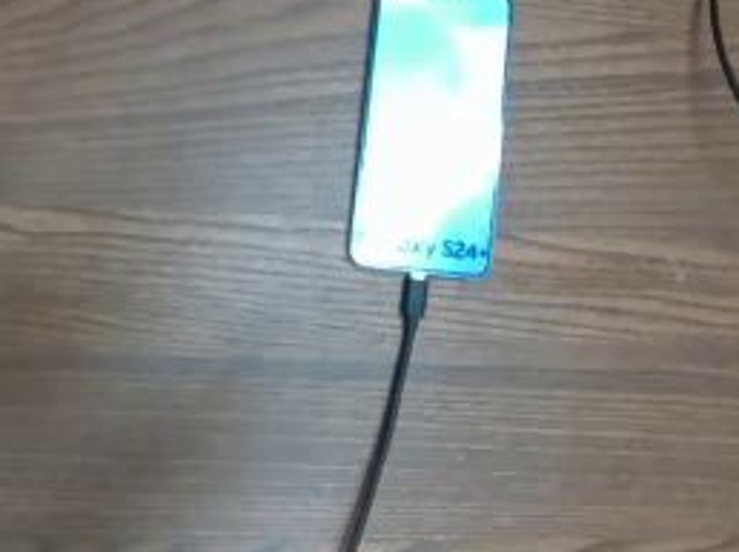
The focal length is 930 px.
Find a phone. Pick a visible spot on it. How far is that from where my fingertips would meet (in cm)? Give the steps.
Where the fingertips would meet: at (348, 551), depth ≈ 9.5 cm
Phone: at (428, 167), depth ≈ 48.9 cm
Ahead = object depth − fingertip depth = 48.9 − 9.5 = 39.4 cm
Right of the fingertips ≈ 3.8 cm
Down from the fingertips ≈ -6.3 cm
Total distance = √(ahead² + right² + down²) = √(39.4² + 3.8² + (-6.3)²) = 40.1 cm
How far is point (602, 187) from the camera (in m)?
0.52
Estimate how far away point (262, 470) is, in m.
0.47
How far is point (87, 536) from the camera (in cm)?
44.7
